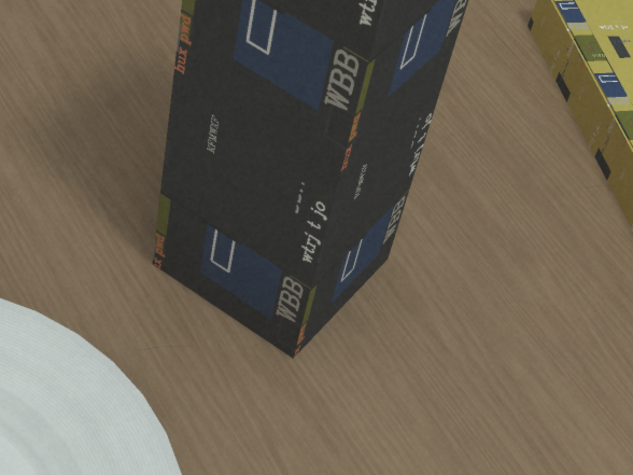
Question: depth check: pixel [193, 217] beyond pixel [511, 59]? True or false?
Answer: False

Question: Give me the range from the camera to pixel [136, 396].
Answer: 49.1 cm

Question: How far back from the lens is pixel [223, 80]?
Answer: 46.3 cm

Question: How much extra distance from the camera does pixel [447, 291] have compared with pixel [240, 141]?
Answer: 9.4 cm

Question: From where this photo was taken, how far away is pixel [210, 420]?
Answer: 50.9 cm

